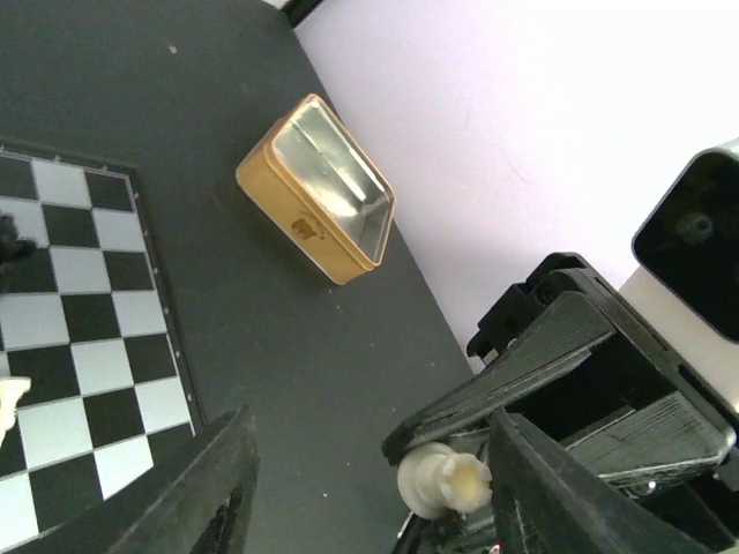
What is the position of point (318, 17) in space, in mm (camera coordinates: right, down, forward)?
(-92, -455, 782)

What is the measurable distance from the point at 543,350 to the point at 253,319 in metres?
0.322

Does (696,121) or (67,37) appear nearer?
(67,37)

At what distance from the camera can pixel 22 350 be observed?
0.803 ft

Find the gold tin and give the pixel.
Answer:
[318,191]

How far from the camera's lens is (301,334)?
1.497 feet

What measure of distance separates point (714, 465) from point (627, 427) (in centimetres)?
2.6

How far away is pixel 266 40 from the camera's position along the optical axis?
0.653 m

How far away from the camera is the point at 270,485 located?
354 mm

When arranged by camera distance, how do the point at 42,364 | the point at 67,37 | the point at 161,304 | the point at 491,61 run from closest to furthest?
the point at 42,364, the point at 161,304, the point at 67,37, the point at 491,61

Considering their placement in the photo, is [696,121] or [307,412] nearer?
[307,412]

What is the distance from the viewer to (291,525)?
354mm

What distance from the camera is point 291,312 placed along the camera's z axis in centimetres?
45.7

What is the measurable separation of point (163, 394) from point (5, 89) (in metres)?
0.239

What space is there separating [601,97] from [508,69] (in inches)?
5.44

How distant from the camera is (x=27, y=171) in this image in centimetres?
28.6

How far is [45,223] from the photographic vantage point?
28.2 centimetres

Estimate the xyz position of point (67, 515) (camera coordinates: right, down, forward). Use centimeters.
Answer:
(-15.7, 12.2, 23.1)
